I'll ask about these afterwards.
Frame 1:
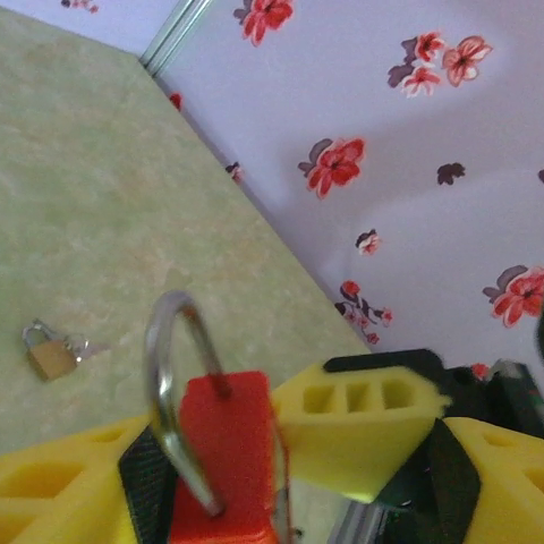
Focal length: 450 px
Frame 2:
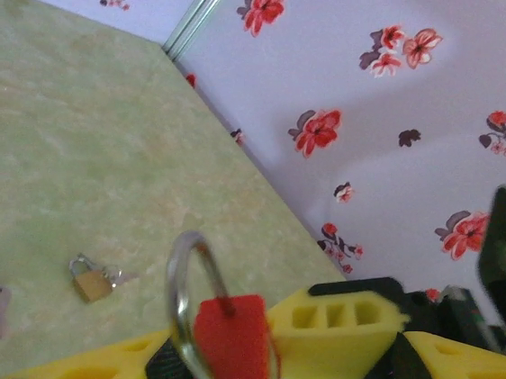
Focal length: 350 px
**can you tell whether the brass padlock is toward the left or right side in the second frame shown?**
left

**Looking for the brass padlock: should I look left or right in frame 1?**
left

